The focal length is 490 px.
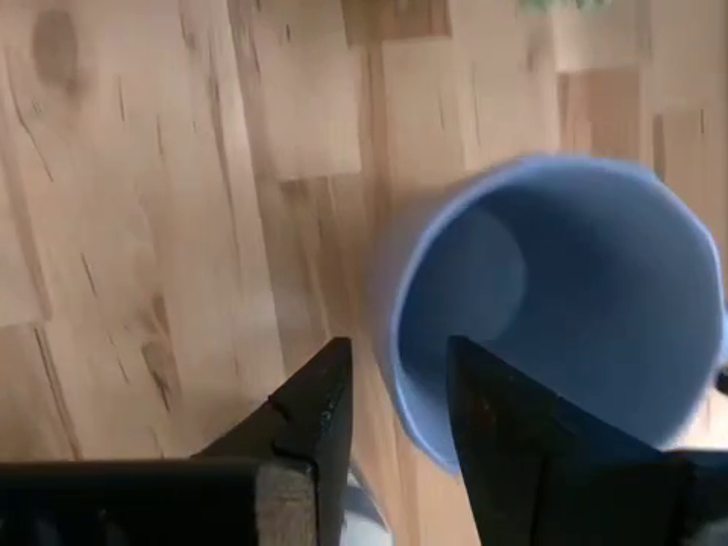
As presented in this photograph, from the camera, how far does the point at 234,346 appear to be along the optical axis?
20.7cm

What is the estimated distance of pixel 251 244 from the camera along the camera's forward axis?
7.94 inches

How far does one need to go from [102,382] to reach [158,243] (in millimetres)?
64

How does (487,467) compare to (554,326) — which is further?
(554,326)

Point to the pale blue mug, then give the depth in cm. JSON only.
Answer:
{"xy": [560, 304], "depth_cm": 18.6}

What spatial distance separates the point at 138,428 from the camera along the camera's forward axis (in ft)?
0.677

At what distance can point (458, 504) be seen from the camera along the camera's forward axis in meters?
0.232

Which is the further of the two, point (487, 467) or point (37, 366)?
point (37, 366)

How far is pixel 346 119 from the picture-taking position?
0.199 meters

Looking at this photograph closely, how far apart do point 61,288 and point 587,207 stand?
0.644 ft

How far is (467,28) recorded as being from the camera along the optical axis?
0.201m

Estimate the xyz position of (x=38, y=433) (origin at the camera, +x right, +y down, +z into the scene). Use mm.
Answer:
(-136, 67, 201)

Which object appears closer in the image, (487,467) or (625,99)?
(487,467)

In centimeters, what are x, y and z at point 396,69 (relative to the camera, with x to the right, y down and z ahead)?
(1.3, -8.3, 19.9)

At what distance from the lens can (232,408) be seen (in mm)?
211

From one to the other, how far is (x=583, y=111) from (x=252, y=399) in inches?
7.44

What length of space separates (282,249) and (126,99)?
83mm

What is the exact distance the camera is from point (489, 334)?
0.214 metres
